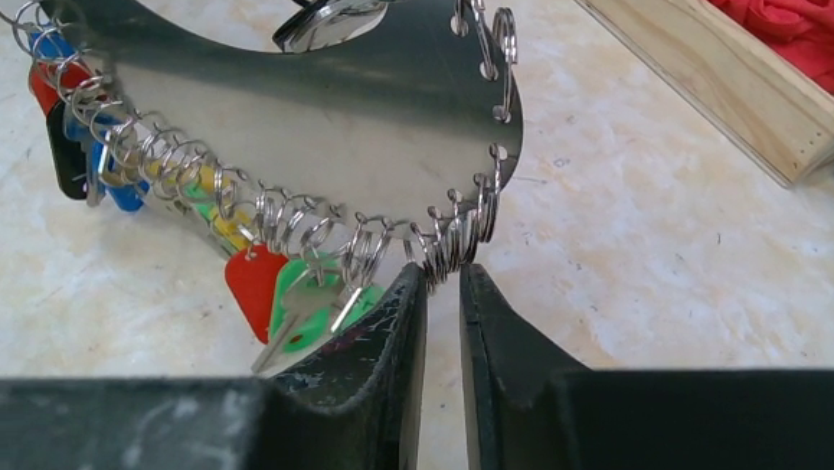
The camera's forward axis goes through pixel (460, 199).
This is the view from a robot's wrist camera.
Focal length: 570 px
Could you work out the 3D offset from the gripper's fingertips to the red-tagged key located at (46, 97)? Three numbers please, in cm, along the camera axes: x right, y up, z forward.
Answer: (-14.0, 5.6, 4.5)
